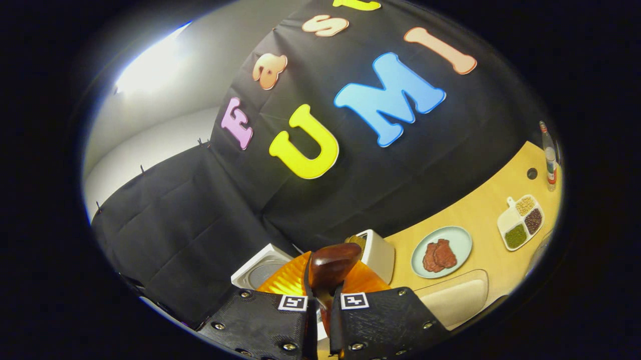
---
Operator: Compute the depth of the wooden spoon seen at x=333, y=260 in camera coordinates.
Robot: Roughly 71 mm.
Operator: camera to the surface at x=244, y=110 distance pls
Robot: Roughly 699 mm.
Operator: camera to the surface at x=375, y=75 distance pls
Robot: Roughly 410 mm.
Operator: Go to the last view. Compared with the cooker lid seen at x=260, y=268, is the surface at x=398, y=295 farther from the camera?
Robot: No.
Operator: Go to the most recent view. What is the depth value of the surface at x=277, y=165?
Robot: Roughly 732 mm.
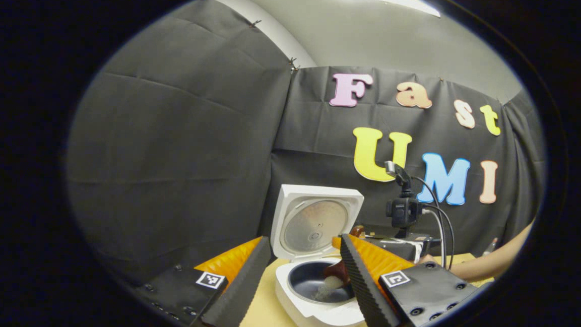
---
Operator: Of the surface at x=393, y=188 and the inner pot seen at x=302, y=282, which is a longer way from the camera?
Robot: The surface at x=393, y=188.
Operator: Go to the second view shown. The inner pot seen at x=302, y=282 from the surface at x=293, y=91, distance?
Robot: Roughly 1323 mm.
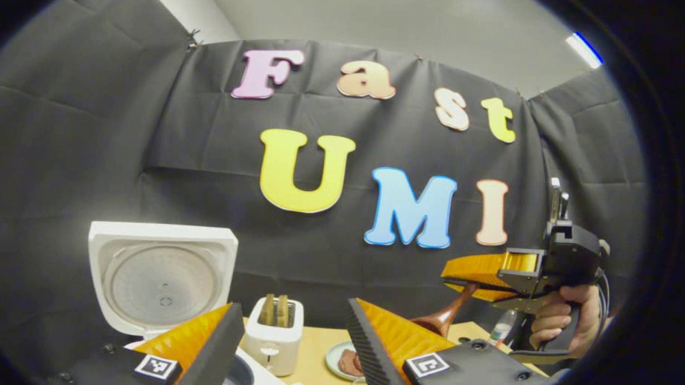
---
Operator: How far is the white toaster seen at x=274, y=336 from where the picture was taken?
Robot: Roughly 418 mm.
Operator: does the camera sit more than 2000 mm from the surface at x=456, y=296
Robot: No.
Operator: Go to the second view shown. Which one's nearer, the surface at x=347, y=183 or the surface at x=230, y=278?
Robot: The surface at x=230, y=278.
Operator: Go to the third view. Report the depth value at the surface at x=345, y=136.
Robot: Roughly 903 mm.
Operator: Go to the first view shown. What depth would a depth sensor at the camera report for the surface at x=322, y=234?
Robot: Roughly 781 mm.
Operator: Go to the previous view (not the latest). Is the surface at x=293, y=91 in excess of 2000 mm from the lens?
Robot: No.
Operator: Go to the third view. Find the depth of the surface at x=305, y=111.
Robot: Roughly 905 mm.
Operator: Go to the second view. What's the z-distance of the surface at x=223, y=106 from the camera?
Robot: Roughly 721 mm.
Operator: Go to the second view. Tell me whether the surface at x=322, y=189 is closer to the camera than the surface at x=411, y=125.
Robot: Yes.
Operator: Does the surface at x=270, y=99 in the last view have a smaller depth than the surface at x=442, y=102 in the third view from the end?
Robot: No.
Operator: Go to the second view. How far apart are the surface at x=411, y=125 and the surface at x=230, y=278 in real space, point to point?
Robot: Roughly 1087 mm.
